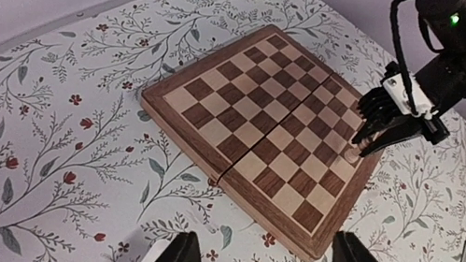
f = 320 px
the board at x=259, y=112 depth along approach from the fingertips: 300 mm
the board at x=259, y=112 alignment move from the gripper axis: left by 10 mm, down by 125 mm
